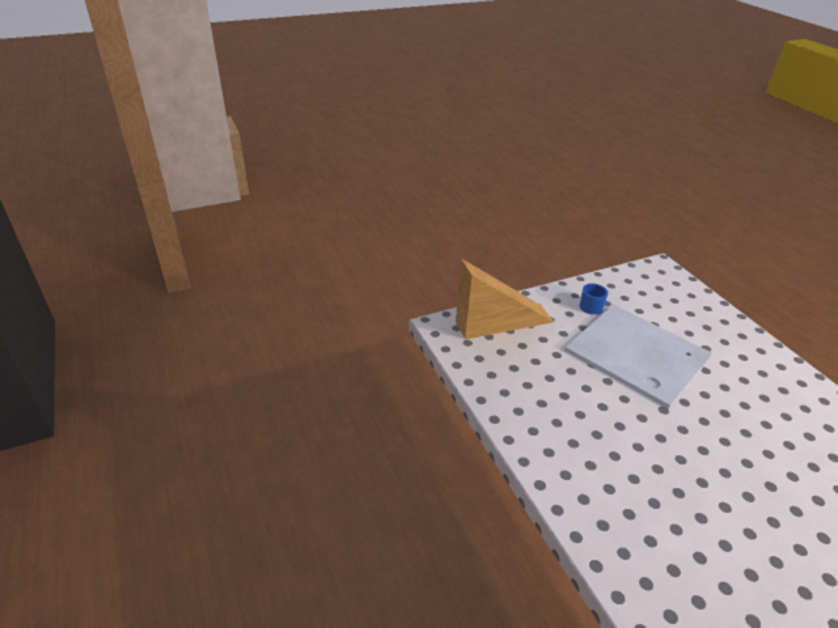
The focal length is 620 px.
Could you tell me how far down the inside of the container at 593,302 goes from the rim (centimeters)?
3.2 centimetres.

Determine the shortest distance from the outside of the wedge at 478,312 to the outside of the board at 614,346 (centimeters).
4.9 centimetres.

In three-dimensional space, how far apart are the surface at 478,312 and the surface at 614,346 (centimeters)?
22.1 centimetres.

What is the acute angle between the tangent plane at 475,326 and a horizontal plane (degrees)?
90°.

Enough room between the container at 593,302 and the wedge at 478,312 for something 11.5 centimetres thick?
No.

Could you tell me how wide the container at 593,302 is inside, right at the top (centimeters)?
3.4 centimetres.

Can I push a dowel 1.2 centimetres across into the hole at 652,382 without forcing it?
Yes.

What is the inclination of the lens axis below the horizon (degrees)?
39°.

